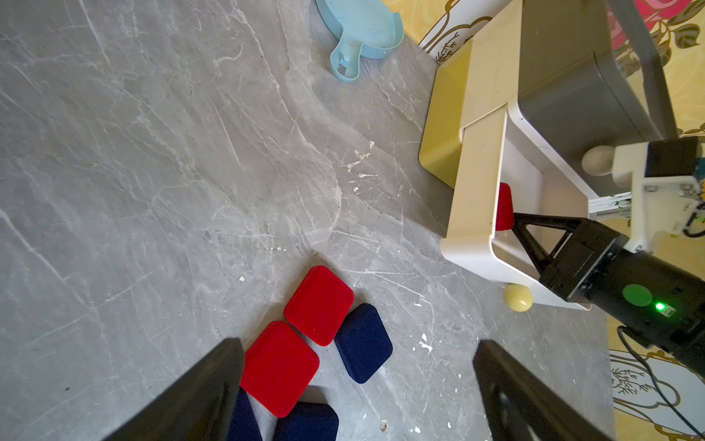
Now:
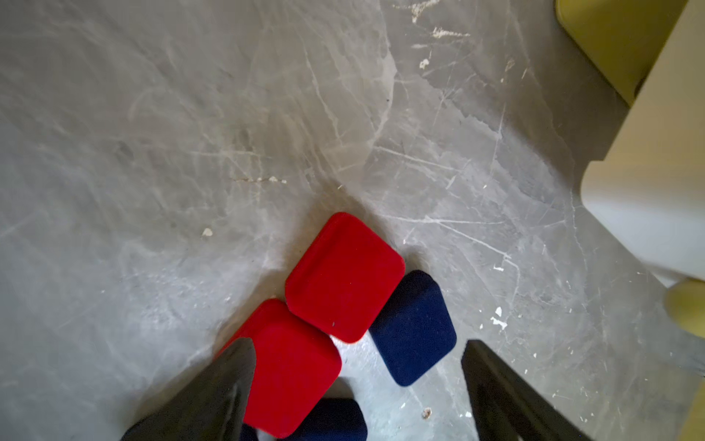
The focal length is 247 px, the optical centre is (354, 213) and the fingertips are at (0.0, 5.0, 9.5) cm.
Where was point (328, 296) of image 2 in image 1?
[310, 311]
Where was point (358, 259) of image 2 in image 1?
[326, 289]
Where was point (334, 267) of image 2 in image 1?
[313, 294]
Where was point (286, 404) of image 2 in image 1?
[284, 389]
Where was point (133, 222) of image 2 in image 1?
[204, 273]
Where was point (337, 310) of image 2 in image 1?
[315, 320]
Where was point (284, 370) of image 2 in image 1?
[284, 362]
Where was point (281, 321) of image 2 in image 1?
[280, 332]
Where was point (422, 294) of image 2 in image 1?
[366, 313]
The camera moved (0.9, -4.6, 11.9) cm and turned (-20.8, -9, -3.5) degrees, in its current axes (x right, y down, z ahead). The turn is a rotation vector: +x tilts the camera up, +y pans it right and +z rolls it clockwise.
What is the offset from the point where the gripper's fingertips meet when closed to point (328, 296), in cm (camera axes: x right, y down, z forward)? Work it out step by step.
Same point in image 1: (310, 311)
Lens distortion: small
With the camera's turn undone = (310, 311) rotated by (20.8, 9, 3.5) degrees = (349, 214)
Shift in y = 214 - 296 = -82 px
Pixels from centre = 214 - 213 = 1 px
Depth = (focal length * move down - pixels from centre * move ahead) / shift = (247 * (-4.6) - 1 * 11.9) / (-82) = (-1136.2 - 11.9) / (-82) = -1148.1 / (-82) = 14.0 cm
Right of the camera: about -1.5 cm
Down from the camera: about 4.4 cm
Offset = (right, down, depth) - fingertips = (-1.5, 4.4, 14.0) - (0.0, 5.0, 9.5) = (-1.5, -0.6, 4.5) cm
Is that point where the fingertips would close? no
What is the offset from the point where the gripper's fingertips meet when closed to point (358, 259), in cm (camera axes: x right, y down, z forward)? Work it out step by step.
Same point in image 1: (326, 289)
Lens distortion: small, but non-square pixels can throw off triangulation
Depth by eye: about 13.9 cm
Right of the camera: about 0.2 cm
Down from the camera: about 2.4 cm
Offset = (right, down, depth) - fingertips = (0.2, 2.4, 13.9) - (0.0, 5.0, 9.5) = (0.2, -2.6, 4.4) cm
Is that point where the fingertips would close? no
